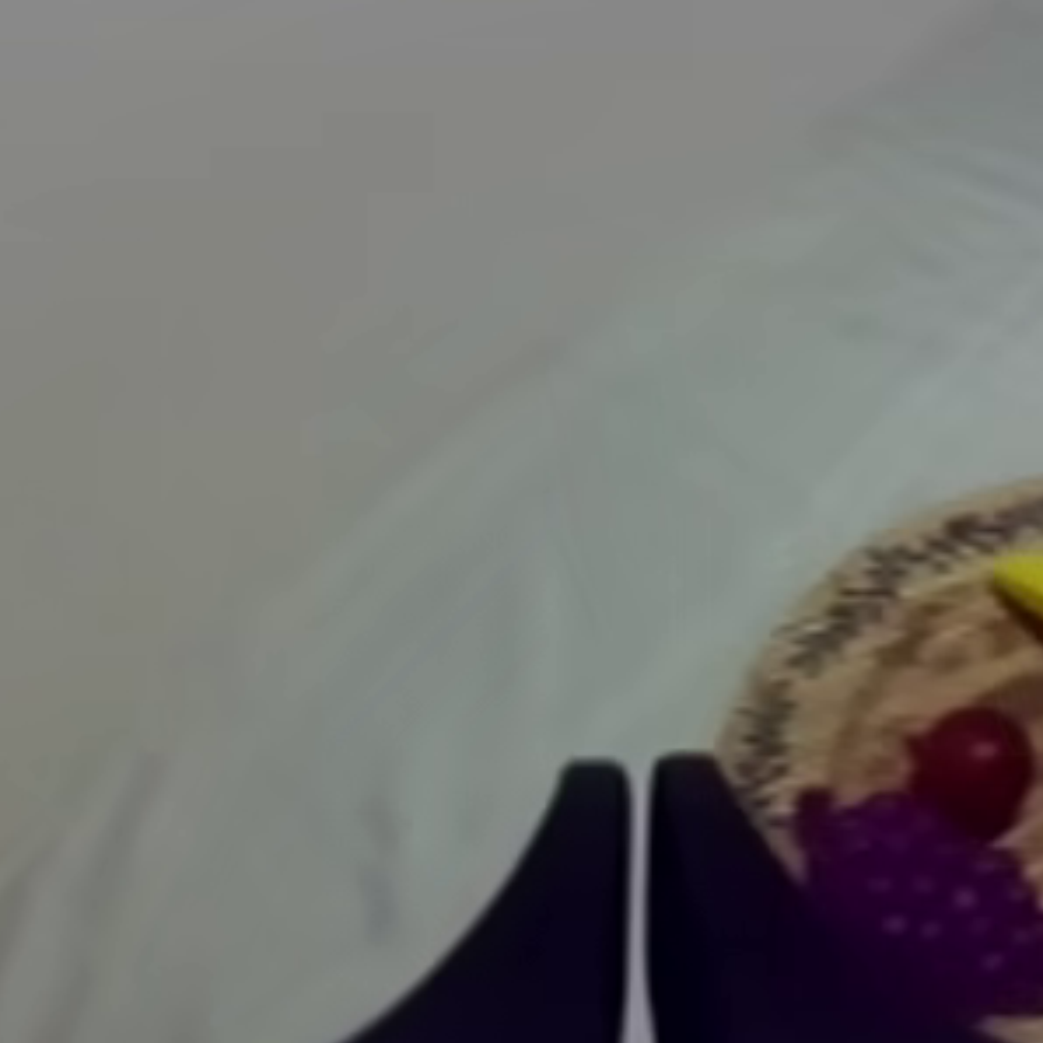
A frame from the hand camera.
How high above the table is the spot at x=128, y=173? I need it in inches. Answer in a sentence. Relative to the table, the height of the spot at x=128, y=173 is 10.1 inches.
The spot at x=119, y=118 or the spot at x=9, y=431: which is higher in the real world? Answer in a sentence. Of the spot at x=119, y=118 and the spot at x=9, y=431, the spot at x=119, y=118 is higher.
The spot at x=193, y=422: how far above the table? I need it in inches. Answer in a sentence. Relative to the table, the height of the spot at x=193, y=422 is 5.0 inches.
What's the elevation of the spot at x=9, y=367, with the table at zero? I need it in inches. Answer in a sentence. The spot at x=9, y=367 is 8.5 inches above the table.
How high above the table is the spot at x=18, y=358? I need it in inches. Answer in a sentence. The spot at x=18, y=358 is 8.6 inches above the table.
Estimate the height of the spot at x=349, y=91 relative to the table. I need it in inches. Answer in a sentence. Relative to the table, the height of the spot at x=349, y=91 is 8.7 inches.
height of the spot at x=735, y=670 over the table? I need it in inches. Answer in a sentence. Measured up from the table, the spot at x=735, y=670 is at 0.0 inches.
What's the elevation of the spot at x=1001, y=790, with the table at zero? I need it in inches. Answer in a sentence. Measured up from the table, the spot at x=1001, y=790 is at 1.3 inches.
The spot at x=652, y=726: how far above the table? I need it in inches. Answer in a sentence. Measured up from the table, the spot at x=652, y=726 is at 0.0 inches.
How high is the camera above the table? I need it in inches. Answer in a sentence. The lens's height over the table is 20.9 inches.
